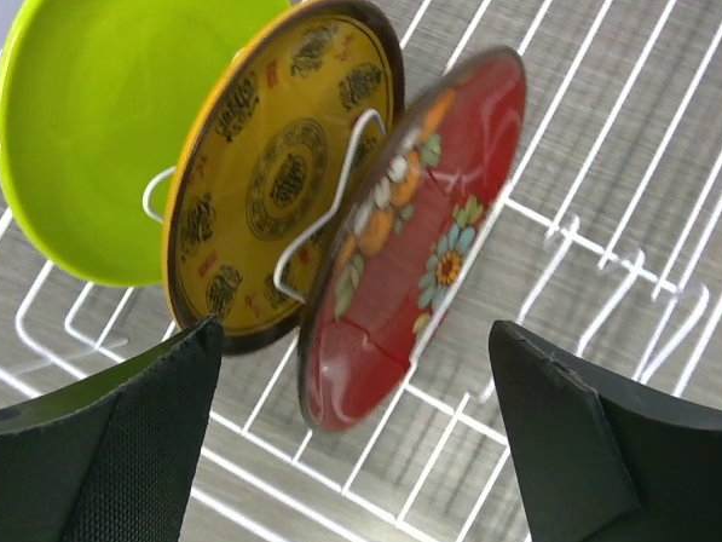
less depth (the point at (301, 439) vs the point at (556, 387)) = The point at (556, 387)
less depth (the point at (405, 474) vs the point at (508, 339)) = The point at (508, 339)
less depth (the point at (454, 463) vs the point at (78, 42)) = The point at (78, 42)
